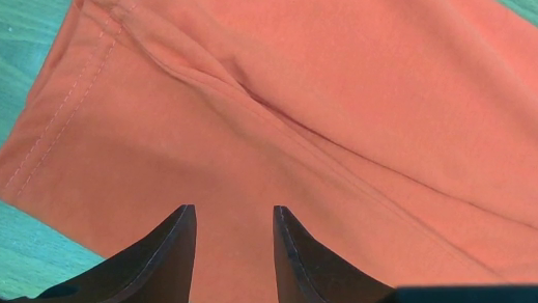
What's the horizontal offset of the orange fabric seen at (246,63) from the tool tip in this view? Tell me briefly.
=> About 4 millimeters right, I think.
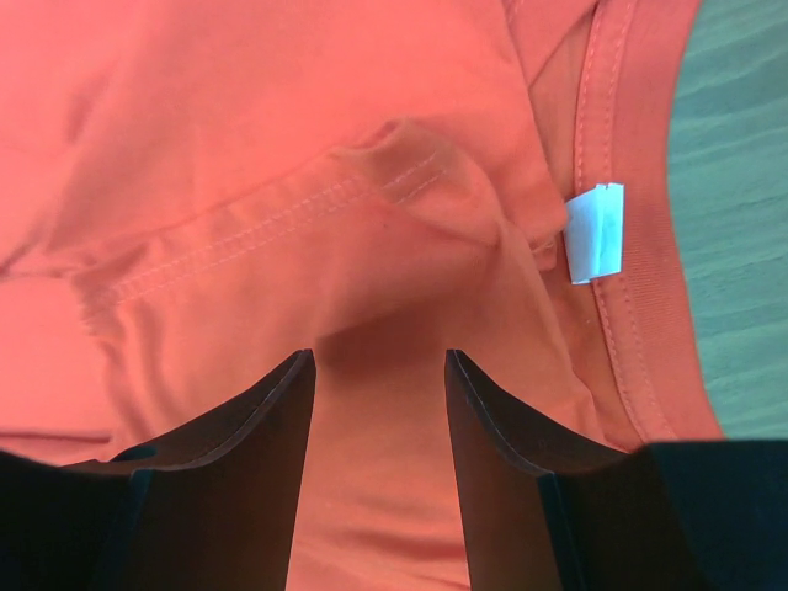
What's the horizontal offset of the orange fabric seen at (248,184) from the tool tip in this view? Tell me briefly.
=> About 46 millimeters left, I think.
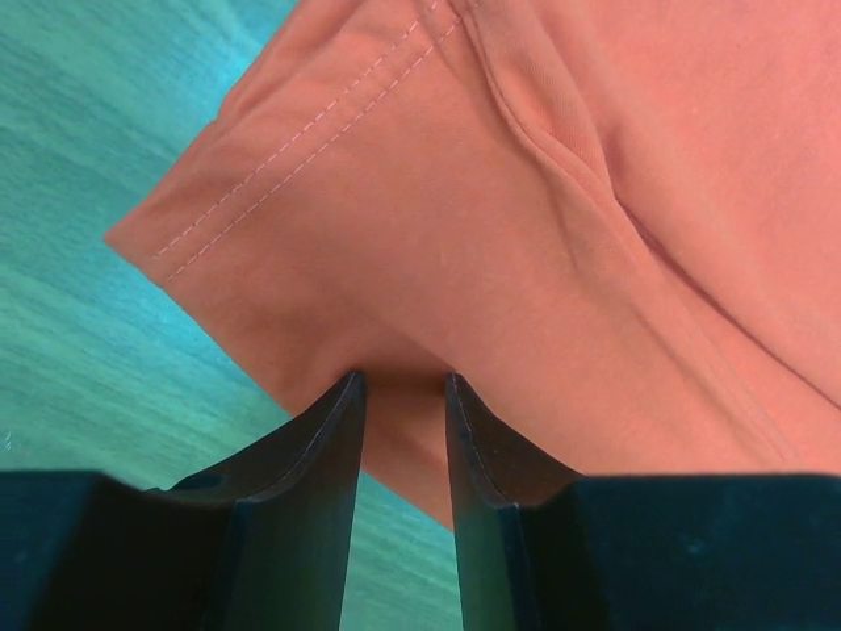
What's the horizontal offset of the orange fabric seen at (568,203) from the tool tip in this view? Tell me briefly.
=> About 47 millimeters right, I think.
